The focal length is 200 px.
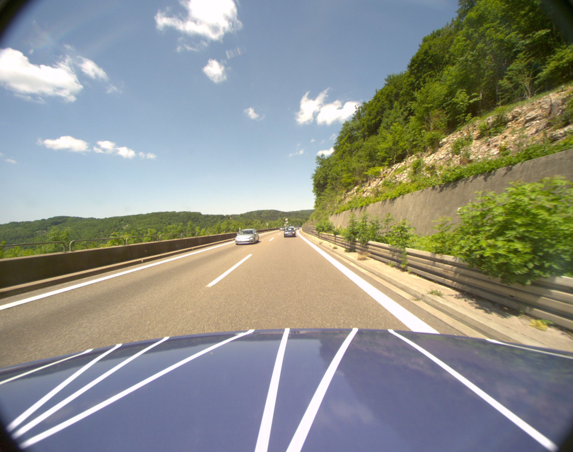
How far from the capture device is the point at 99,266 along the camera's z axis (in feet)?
26.4

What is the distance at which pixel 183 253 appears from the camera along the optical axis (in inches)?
522

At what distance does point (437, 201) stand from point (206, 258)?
36.9ft

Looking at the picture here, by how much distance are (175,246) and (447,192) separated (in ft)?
48.6

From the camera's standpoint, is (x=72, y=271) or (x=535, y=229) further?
(x=72, y=271)

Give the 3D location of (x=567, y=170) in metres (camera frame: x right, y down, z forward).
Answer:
(5.49, -1.13, 3.95)

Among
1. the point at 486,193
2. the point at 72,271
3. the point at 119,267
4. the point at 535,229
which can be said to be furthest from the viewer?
the point at 119,267

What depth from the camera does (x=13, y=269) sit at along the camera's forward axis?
18.3ft

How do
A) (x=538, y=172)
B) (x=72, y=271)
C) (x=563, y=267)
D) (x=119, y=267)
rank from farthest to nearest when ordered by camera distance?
(x=119, y=267) > (x=72, y=271) > (x=538, y=172) > (x=563, y=267)

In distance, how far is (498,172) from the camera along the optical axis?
5337mm

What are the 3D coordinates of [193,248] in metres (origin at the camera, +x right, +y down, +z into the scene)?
(-7.44, 1.58, 15.91)

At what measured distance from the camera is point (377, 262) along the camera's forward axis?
7236mm

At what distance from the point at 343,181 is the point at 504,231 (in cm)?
3978

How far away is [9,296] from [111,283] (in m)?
1.98

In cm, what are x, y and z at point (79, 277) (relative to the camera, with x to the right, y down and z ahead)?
(-711, 168, 686)

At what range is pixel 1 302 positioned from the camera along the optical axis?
4.83 metres

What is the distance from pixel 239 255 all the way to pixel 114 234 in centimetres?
794

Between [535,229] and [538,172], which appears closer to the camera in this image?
[535,229]

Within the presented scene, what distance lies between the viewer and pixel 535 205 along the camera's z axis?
8.19 ft

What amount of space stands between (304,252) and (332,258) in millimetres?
2734

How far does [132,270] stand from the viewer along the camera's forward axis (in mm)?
8716

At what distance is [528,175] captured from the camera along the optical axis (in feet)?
15.0
